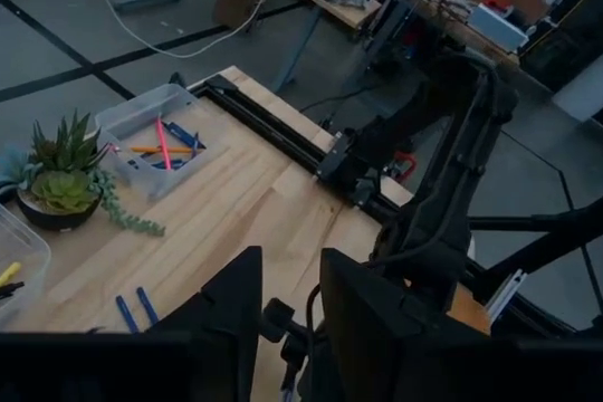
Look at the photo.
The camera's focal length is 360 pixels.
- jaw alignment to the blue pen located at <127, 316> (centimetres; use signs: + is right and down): (-17.8, +22.7)
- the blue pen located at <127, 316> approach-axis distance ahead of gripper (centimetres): 27.4
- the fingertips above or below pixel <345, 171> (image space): below
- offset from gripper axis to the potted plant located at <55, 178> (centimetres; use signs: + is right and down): (-26.5, +6.5)
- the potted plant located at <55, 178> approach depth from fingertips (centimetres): 32.6
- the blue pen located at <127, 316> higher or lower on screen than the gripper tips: lower
